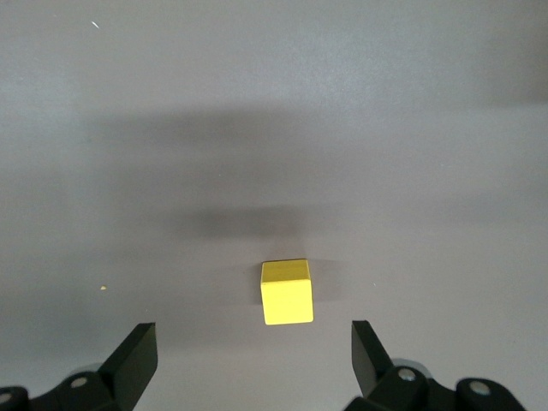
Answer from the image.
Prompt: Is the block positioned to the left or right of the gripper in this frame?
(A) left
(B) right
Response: (B) right

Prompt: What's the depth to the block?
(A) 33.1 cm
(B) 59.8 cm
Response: (A) 33.1 cm

